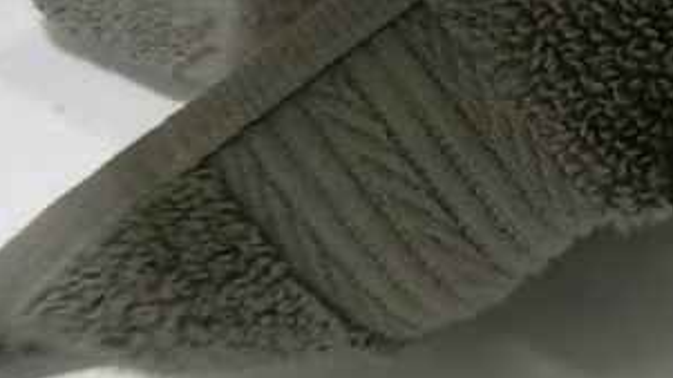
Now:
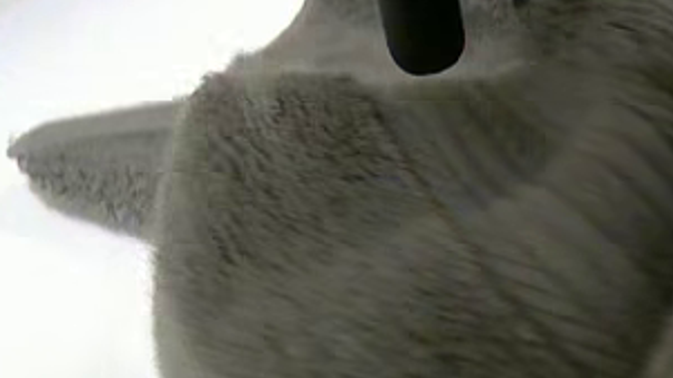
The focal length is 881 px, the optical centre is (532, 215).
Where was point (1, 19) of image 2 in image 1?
out of view
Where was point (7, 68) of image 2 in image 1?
out of view
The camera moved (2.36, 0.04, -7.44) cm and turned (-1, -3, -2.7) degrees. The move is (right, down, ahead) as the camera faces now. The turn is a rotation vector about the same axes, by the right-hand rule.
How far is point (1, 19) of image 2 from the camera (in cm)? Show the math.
In image 1: out of view, so can't triangulate
Depth ≈ 54.7 cm
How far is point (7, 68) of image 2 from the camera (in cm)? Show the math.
In image 1: out of view, so can't triangulate
Depth ≈ 50.6 cm
